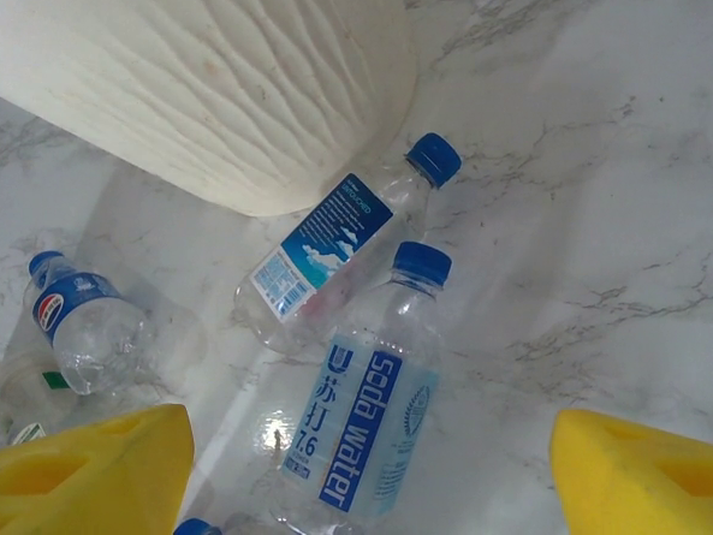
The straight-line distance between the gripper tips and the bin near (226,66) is one hundred seventy-nine millimetres.
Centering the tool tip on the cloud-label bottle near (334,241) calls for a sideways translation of twenty-two millimetres to the left.
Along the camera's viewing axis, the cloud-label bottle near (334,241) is two hundred seventy-one millimetres out.
